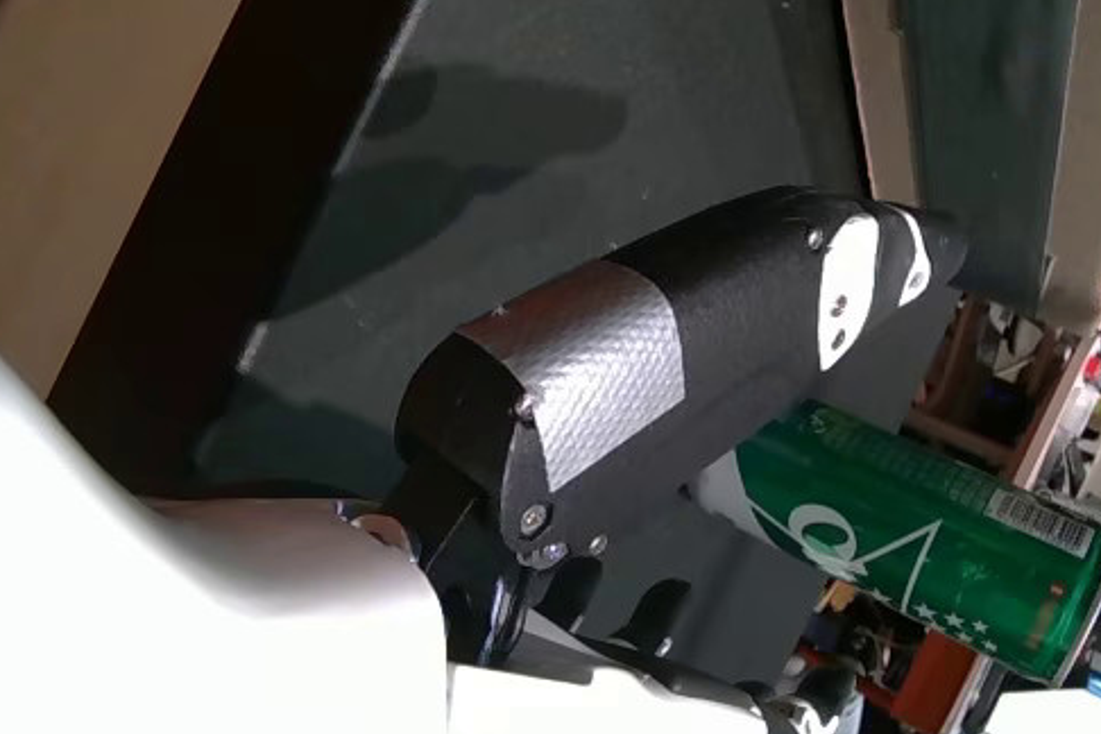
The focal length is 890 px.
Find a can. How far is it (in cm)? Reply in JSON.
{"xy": [1000, 572], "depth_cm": 25.1}
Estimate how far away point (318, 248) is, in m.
0.143
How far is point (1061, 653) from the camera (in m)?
0.249
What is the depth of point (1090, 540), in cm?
25.3
